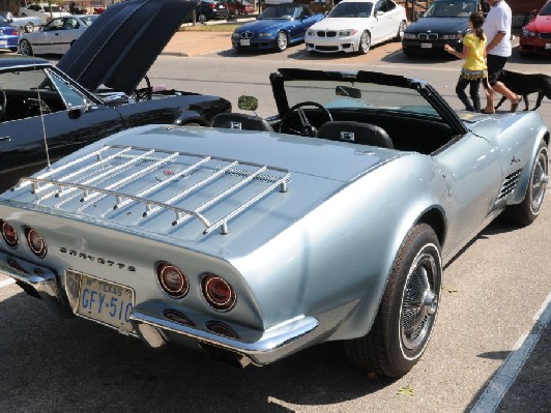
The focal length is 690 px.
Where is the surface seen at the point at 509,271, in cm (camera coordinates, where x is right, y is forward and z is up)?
(158, 465, -44)

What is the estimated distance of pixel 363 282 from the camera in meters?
2.96

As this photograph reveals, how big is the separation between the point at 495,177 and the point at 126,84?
3.80 meters

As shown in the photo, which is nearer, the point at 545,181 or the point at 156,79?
the point at 545,181

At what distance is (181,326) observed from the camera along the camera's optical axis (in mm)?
2704

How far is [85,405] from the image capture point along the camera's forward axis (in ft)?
10.5

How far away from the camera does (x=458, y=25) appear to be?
1608cm

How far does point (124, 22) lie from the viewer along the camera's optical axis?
6769mm

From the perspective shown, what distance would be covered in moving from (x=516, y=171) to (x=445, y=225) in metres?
1.44

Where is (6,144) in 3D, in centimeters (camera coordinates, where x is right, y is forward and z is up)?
(-214, 544, 49)

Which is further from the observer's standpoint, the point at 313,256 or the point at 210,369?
the point at 210,369

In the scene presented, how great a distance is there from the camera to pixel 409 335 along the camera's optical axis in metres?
3.40

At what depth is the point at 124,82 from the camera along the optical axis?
6706 millimetres

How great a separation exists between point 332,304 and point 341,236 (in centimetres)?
29

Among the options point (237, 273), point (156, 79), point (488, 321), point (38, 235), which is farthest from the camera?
point (156, 79)

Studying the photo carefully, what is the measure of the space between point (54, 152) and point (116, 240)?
3.15 meters

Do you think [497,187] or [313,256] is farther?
[497,187]

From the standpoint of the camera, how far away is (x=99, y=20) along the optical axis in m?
7.08

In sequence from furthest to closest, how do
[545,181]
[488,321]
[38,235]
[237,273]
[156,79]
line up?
[156,79], [545,181], [488,321], [38,235], [237,273]

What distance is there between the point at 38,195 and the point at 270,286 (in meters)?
1.37

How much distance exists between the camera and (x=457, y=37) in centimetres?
1594

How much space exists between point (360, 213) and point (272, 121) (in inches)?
79.7

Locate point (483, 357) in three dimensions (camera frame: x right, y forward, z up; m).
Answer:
(1.08, 3.57, -0.79)
